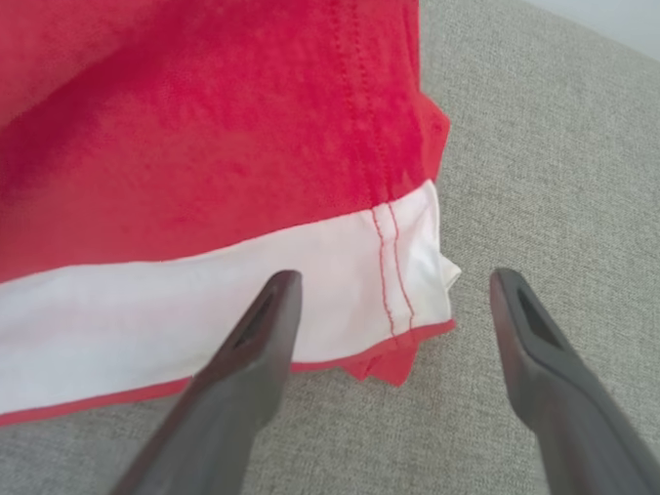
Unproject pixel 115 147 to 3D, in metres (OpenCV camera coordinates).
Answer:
(-0.053, -0.025, 0.128)

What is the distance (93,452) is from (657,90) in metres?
0.299

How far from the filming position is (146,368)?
13.0 centimetres

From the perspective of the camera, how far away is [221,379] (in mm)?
79

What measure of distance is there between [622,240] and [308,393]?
0.461 feet

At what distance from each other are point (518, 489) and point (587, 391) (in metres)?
0.085

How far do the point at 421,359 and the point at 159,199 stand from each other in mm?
86

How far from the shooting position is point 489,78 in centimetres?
20.3

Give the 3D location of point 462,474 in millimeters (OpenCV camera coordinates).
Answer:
(38, 65, 135)

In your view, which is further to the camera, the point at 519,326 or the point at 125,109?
the point at 125,109

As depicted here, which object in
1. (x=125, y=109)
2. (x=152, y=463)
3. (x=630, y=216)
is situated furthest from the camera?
(x=630, y=216)

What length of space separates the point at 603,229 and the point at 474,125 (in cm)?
6.9

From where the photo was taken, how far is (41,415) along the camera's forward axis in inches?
4.92

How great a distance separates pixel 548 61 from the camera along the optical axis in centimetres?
22.3

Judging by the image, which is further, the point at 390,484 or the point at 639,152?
the point at 639,152

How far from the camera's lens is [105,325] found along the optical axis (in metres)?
0.129

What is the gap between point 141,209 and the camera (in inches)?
5.18

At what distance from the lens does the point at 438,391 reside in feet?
0.468

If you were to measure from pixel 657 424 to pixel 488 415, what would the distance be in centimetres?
6.8

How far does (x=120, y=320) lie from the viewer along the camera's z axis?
0.427 ft

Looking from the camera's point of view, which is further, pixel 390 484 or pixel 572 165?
pixel 572 165

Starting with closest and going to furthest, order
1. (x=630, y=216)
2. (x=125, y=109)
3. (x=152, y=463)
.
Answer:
(x=152, y=463) < (x=125, y=109) < (x=630, y=216)

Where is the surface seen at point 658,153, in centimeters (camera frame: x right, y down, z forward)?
(16.1, -4.6, 21.2)
